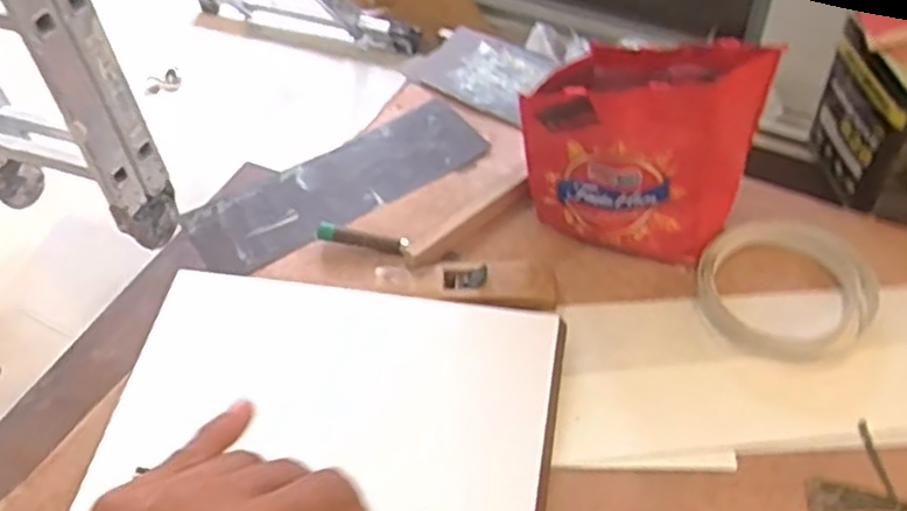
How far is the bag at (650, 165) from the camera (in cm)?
100.1
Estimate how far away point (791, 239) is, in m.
1.00
